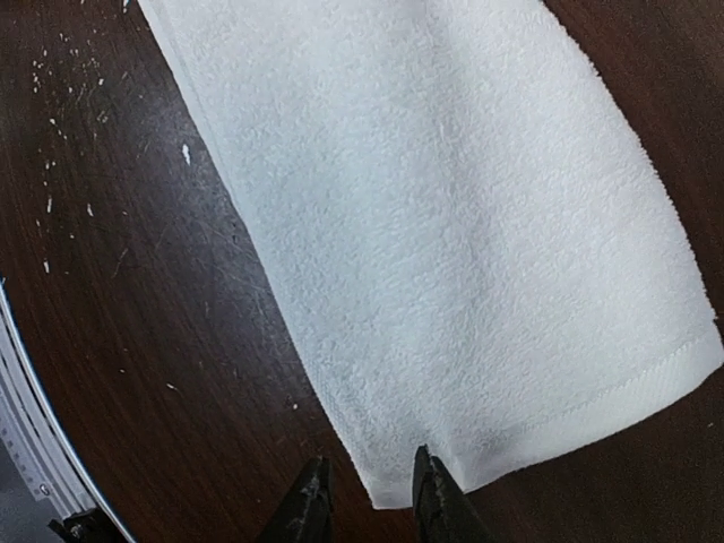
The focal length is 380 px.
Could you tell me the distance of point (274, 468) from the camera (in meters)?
0.135

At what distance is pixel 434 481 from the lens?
0.077 meters

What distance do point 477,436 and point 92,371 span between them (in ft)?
0.591

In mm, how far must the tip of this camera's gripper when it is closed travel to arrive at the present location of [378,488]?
40

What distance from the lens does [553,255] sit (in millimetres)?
103

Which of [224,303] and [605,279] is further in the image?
[224,303]

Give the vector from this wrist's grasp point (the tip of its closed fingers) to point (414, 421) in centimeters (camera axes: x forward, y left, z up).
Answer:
(2.5, -1.4, 0.5)

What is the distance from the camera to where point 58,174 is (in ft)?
0.492

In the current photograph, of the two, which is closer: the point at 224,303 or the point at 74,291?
the point at 224,303

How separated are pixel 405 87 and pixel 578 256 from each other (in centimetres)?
7.3

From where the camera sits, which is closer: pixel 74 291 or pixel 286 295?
pixel 286 295

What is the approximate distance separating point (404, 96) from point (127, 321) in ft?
0.471

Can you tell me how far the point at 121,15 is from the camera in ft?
0.440

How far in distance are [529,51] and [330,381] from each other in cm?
12.5

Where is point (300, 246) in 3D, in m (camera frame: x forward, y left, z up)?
(0.122, 0.021, 0.007)

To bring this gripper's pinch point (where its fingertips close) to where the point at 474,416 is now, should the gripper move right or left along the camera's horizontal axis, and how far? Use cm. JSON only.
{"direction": "right", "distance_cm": 3.2}

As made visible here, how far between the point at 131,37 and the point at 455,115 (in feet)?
0.500

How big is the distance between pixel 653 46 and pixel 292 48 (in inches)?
4.94

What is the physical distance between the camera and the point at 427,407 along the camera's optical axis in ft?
0.379

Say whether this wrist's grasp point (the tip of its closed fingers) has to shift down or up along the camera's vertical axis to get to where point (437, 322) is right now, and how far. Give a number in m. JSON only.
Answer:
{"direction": "up", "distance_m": 0.039}

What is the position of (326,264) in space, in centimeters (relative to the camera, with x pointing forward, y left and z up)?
(12.0, 1.3, 0.2)

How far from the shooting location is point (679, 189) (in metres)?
0.093

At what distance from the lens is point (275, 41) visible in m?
0.116

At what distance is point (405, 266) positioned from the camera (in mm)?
114

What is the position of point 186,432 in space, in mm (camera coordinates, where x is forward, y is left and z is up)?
(143, 78, -71)
